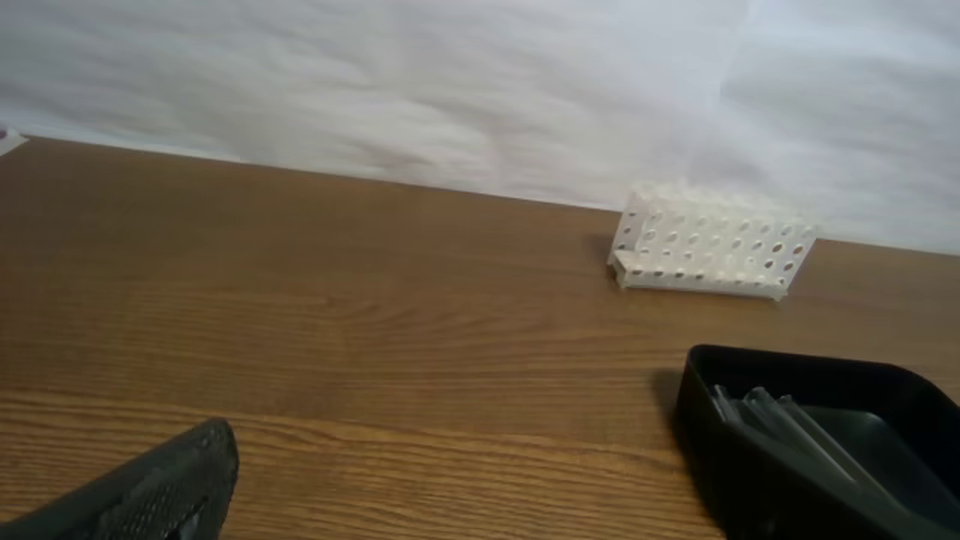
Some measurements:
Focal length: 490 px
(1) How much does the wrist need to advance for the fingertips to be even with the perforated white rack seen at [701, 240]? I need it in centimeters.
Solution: 36.9
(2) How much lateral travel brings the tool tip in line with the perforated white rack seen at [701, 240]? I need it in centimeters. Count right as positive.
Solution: 19.7
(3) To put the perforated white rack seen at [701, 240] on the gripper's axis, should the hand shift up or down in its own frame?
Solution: down
